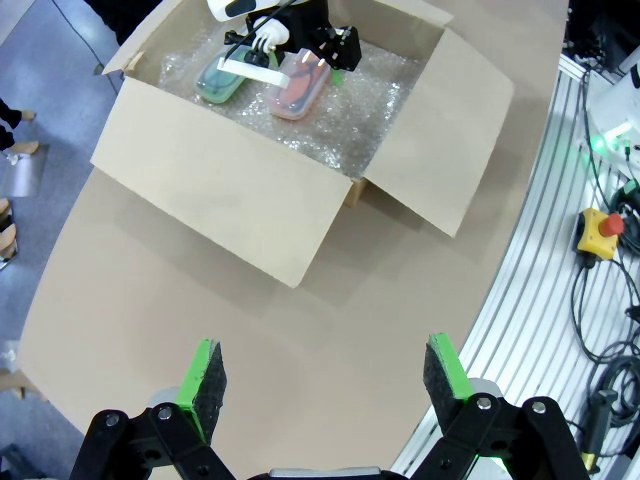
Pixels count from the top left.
Prompt: How far does the desk @ 199,320 lie from the point of view of this shot, in m? Reply in plain English.
Response: The camera is 0.445 meters from the desk @ 199,320.

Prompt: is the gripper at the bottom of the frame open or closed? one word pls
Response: Open

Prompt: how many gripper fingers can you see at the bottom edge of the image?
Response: There are two gripper fingers at the bottom edge.

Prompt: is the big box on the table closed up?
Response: No, its flaps are open.

